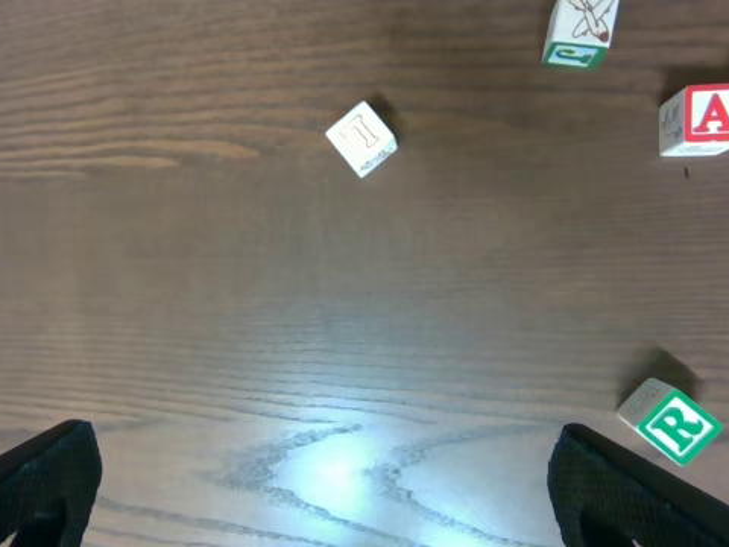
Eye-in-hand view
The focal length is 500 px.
<question>How much more forward travel do the fingers need to be level with the red-edged block at [719, 101] in centimeters? Roughly is fine.</question>
<answer>Roughly 19 cm</answer>
<question>Measure how far the red-edged block at [719, 101] sits above or below the gripper's centerline in the wrist view. Use centimeters. Roughly is fine.</question>
<answer>Up 4 cm</answer>
<question>How much lateral travel brings the tool tip in line with the red-edged block at [719, 101] in centimeters? Roughly is fine.</question>
<answer>Right 20 cm</answer>
